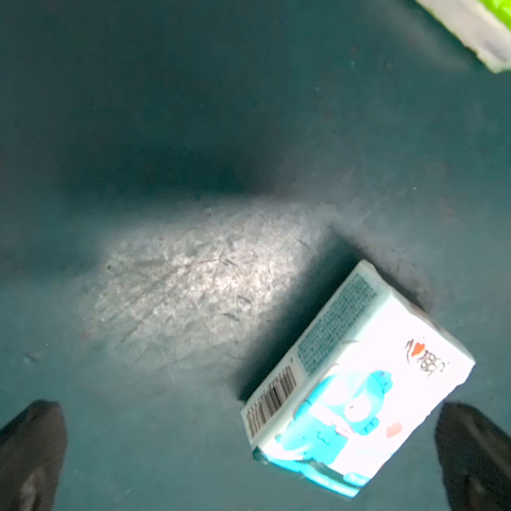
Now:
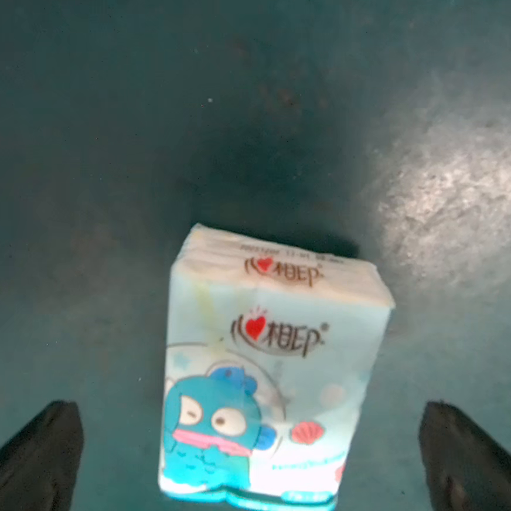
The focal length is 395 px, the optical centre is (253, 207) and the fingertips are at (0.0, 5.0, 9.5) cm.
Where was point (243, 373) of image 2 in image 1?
[389, 377]
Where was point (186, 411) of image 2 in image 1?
[339, 393]
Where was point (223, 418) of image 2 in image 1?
[354, 405]
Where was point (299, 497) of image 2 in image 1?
[354, 478]
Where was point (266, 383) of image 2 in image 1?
[396, 388]
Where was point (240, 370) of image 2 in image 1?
[389, 374]
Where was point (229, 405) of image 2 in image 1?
[366, 397]
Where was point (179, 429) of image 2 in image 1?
[319, 406]
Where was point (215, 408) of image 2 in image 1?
[355, 396]
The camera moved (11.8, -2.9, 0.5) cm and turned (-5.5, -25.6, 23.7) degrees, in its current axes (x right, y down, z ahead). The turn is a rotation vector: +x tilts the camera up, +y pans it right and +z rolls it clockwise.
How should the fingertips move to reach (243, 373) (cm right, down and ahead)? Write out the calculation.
Same point in image 1: (389, 377)
Lens distortion: small
With the camera's turn undone = (389, 377) rotated by (5.5, 25.6, -23.7) degrees = (706, 253)
Disparity in x = 706 - 243 = 463 px
Pixels from centre = 706 - 253 = 453 px
Depth = (focal length × move right - pixels from centre × move ahead) / disparity = (395 × 11.8 - 453 × 0.5) / 463 = (4661 - 226.5) / 463 = 4434.5 / 463 = 9.6 cm
Right of the camera ≈ -0.3 cm
Down from the camera ≈ 3.8 cm
Offset = (right, down, depth) - fingertips = (-0.3, 3.8, 9.6) - (0.0, 5.0, 9.5) = (-0.3, -1.2, 0.1) cm
If I closed now, would that point be between the fingertips? maybe
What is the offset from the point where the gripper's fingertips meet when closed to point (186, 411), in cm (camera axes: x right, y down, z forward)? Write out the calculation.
Same point in image 1: (339, 393)
Lens distortion: small
With the camera's turn undone = (339, 393) rotated by (5.5, 25.6, -23.7) degrees = (632, 291)
Disparity in x = 632 - 186 = 446 px
Pixels from centre = 632 - 253 = 379 px
Depth = (focal length × move right - pixels from centre × move ahead) / disparity = (395 × 11.8 - 379 × 0.5) / 446 = (4661 - 189.5) / 446 = 4471.5 / 446 = 10.0 cm
Right of the camera ≈ -1.7 cm
Down from the camera ≈ 4.9 cm
Offset = (right, down, depth) - fingertips = (-1.7, 4.9, 10.0) - (0.0, 5.0, 9.5) = (-1.7, -0.1, 0.5) cm
If I closed now, would that point be between the fingertips? maybe
